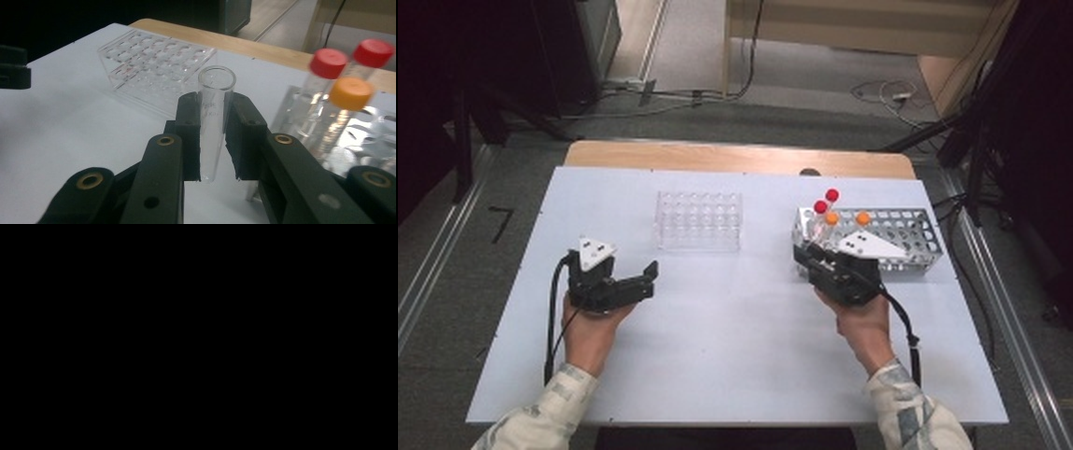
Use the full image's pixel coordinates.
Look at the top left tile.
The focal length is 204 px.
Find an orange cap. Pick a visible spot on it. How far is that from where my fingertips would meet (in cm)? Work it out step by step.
Where the fingertips would meet: pixel (214, 123), depth ~ 11.2 cm
Orange cap: pixel (351, 93), depth ~ 11.5 cm
Ahead = object depth - fingertip depth = 11.5 - 11.2 = 0.3 cm
Right of the fingertips ~ 7.8 cm
Down from the fingertips ~ -1.7 cm
Distance = sqrt(ahead**2 + right**2 + down**2) = sqrt(0.3**2 + 7.8**2 + (-1.7)**2) = 8.0 cm
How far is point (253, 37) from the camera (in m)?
1.92
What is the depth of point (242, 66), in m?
0.36
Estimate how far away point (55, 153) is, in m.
0.26
